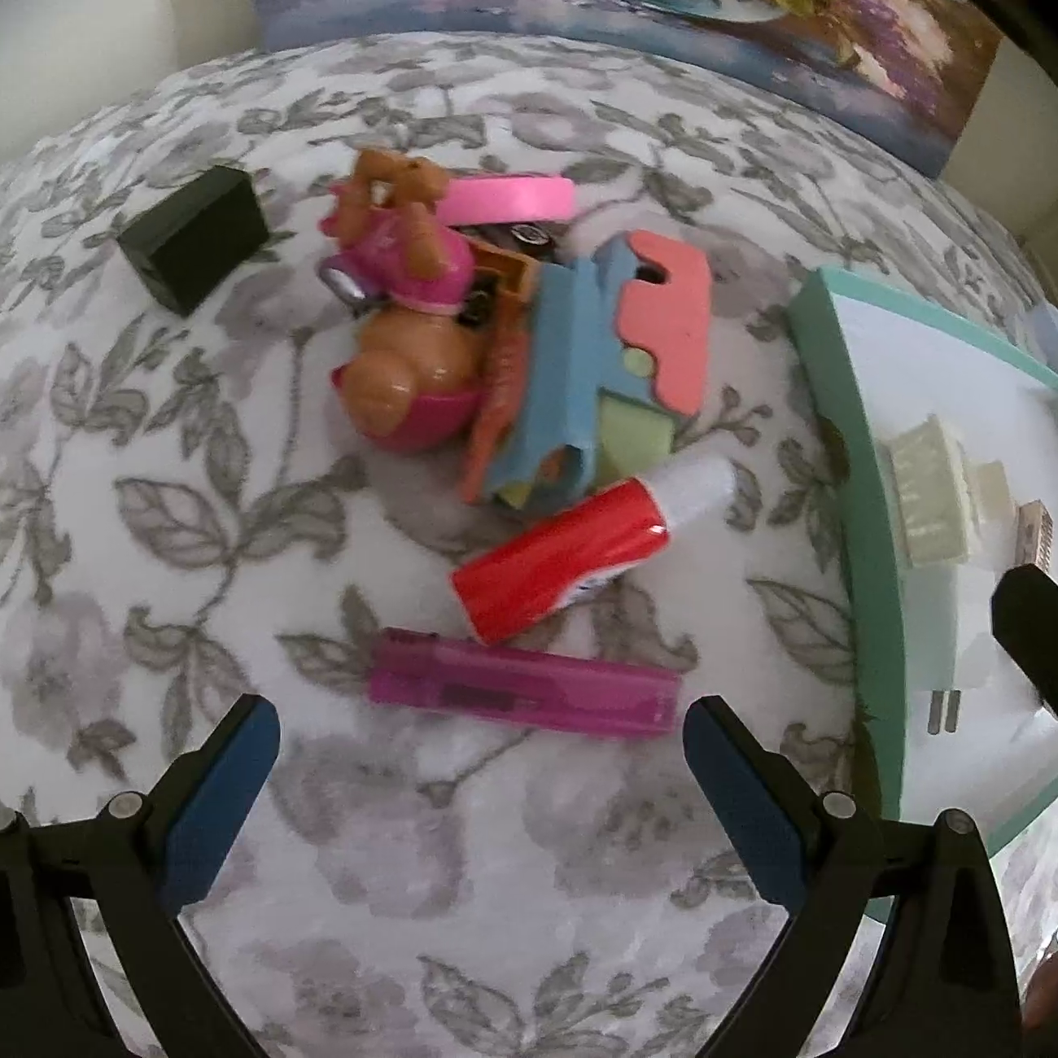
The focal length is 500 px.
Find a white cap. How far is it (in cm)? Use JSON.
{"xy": [697, 491], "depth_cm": 11.1}
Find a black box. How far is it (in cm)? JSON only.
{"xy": [195, 237], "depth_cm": 13.1}
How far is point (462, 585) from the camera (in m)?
0.116
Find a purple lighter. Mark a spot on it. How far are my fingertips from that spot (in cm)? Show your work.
Where the fingertips would meet: pixel (477, 689), depth ≈ 13.1 cm
Purple lighter: pixel (522, 686), depth ≈ 12.2 cm
Ahead = object depth - fingertip depth = 12.2 - 13.1 = -0.9 cm
Right of the fingertips ≈ 1.1 cm
Down from the fingertips ≈ -0.3 cm
Distance = √(ahead² + right² + down²) = √((-0.9)² + 1.1² + (-0.3)²) = 1.5 cm
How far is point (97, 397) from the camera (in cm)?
14.8
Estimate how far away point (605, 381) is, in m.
0.129
